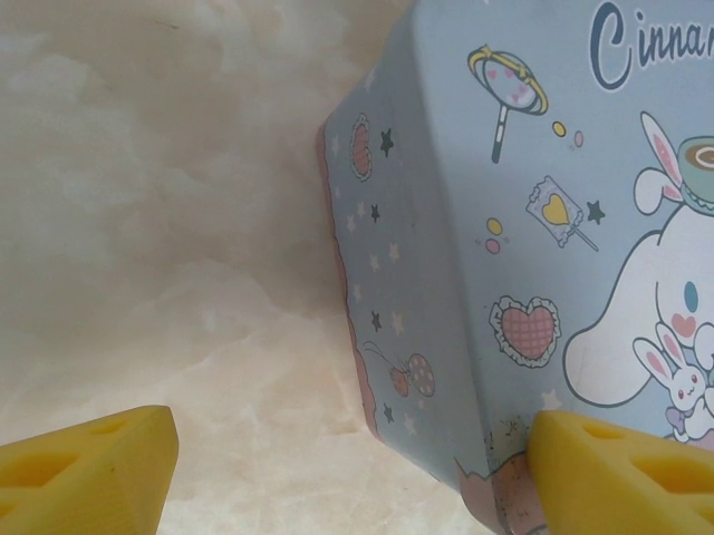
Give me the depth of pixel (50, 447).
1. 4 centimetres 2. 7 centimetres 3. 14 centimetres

2

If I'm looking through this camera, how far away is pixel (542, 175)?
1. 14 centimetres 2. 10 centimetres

2

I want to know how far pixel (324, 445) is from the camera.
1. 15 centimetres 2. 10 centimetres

1

